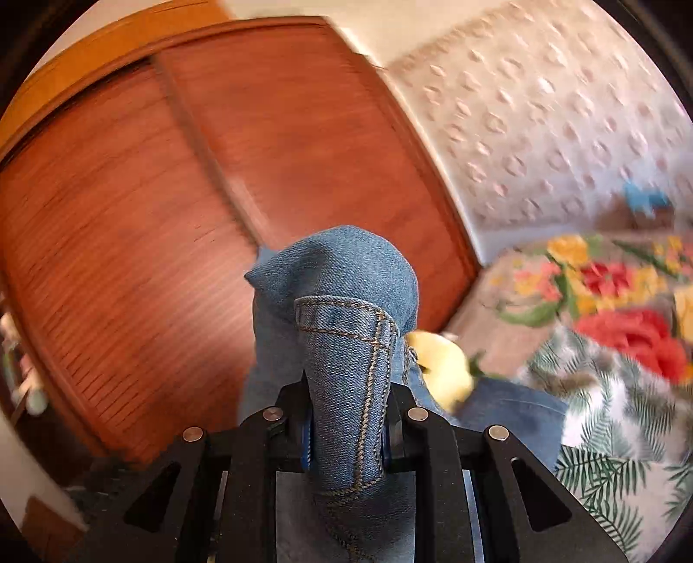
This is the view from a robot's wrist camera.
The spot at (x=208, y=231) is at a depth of 595 mm.
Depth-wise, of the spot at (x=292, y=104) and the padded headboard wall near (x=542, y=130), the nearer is the spot at (x=292, y=104).
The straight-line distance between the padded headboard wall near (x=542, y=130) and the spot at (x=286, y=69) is 1414 mm.
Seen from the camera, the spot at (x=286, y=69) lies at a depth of 657 mm.
